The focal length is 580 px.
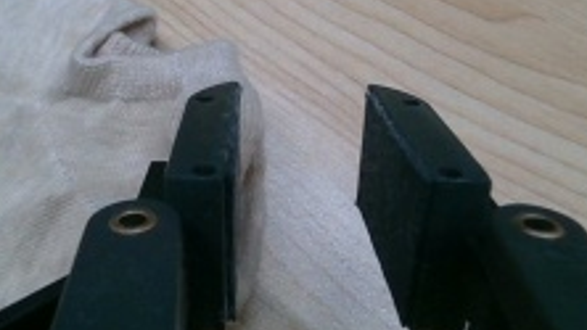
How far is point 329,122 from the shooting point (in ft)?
0.54

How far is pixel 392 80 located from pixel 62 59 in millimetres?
95

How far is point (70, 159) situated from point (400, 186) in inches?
3.02

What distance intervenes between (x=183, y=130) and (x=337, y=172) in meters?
0.08

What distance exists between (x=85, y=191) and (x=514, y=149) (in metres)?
0.11

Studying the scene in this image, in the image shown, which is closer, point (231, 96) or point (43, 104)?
point (231, 96)

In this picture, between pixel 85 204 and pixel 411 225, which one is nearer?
pixel 411 225

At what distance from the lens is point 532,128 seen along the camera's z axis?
168 millimetres

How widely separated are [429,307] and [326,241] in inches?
2.46

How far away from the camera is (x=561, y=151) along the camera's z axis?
0.16 meters

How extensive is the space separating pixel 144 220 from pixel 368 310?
0.08m

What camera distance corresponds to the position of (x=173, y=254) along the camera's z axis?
64 mm

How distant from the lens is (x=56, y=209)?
11.7cm

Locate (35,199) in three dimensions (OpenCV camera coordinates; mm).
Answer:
(-54, 7, 117)

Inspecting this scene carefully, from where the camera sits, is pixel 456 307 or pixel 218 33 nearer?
pixel 456 307

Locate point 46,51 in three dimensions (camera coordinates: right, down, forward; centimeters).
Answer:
(-6.4, -2.9, 14.3)

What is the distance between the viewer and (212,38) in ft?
0.58

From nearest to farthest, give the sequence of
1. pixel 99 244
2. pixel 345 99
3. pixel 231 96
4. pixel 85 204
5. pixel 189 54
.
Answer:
pixel 99 244 < pixel 231 96 < pixel 85 204 < pixel 189 54 < pixel 345 99

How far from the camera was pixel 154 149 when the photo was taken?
0.13 m

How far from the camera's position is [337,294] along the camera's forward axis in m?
0.14

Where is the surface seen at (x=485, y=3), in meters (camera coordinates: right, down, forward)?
(0.065, -0.055, 0.195)

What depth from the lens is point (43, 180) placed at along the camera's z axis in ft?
0.40

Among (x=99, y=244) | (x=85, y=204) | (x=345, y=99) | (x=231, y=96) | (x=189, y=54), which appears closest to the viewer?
(x=99, y=244)
